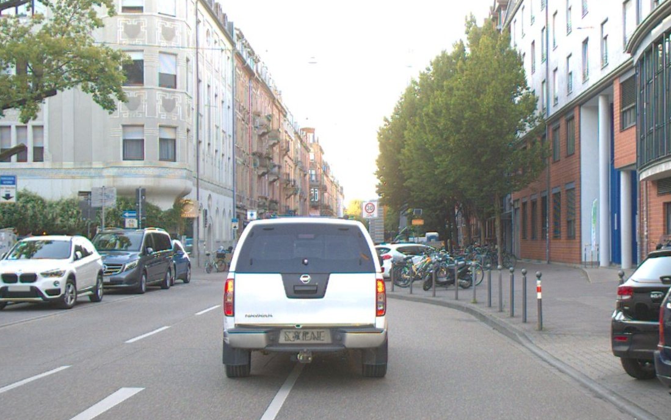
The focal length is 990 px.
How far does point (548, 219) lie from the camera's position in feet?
169

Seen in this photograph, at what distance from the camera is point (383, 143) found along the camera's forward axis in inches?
2783

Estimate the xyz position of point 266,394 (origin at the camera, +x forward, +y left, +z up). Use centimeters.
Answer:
(1011, 70, -179)

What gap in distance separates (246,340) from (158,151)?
1675 inches

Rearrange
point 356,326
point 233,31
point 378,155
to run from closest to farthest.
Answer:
point 356,326
point 378,155
point 233,31

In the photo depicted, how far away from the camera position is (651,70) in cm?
2982

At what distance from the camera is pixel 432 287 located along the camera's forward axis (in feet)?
100

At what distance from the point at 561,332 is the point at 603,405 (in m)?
6.21

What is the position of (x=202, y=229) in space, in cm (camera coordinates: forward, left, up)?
(6225, 828, -118)

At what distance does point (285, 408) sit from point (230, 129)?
66.3 metres

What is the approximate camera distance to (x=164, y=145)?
52.6 metres

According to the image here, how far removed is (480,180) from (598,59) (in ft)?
29.9

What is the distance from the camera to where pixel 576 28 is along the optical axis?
44918 mm

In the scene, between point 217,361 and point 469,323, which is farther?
point 469,323

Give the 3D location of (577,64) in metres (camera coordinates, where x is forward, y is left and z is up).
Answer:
(44.64, -11.03, 6.33)

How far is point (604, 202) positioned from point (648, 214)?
317 inches

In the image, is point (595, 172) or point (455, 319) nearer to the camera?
point (455, 319)

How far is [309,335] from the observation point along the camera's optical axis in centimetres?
1015

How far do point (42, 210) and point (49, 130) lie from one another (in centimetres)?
418

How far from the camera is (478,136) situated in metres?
44.1

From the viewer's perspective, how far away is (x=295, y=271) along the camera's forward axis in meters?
10.2

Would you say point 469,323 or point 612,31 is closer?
point 469,323

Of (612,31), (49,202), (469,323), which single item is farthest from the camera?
(49,202)
